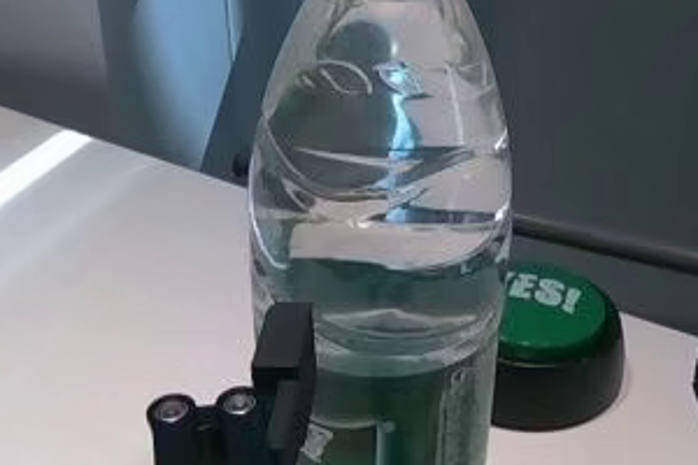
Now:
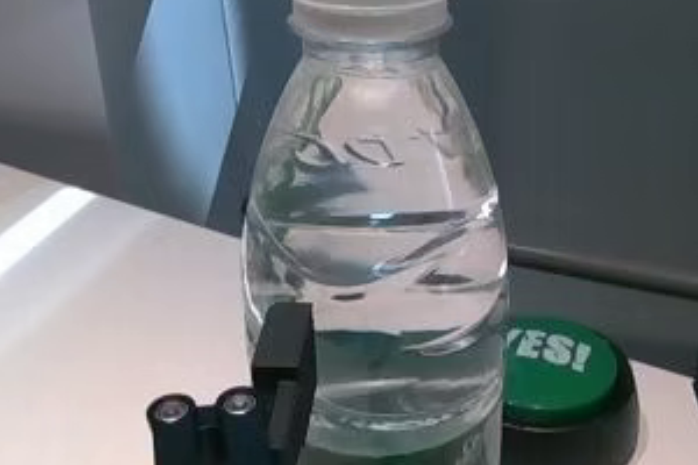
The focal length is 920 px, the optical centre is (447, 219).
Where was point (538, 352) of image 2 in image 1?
[530, 293]
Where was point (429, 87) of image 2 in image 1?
[447, 13]
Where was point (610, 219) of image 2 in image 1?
[597, 194]
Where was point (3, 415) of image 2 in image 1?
out of view
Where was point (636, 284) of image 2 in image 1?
[620, 256]
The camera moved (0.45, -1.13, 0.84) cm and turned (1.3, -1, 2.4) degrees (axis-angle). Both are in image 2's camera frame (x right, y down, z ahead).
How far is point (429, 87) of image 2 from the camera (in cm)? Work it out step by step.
In image 1: (447, 13)
Lens distortion: small
With the camera's turn undone = (447, 13) rotated by (-1.3, 1, -2.4) degrees = (455, 35)
Disparity in y = 35 - 87 = -52 px
Pixels from centre = 35 - 219 = -184 px
Depth = (focal length × move down - pixels from centre × move ahead) / disparity = (920 × (-1.13) - (-184) × 0.84) / (-52) = (-1039.6 - (-154.56)) / (-52) = -885.04 / (-52) = 17.0 cm
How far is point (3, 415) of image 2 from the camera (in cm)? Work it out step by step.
In image 1: out of view, so can't triangulate
Depth by eye ≈ 38.7 cm
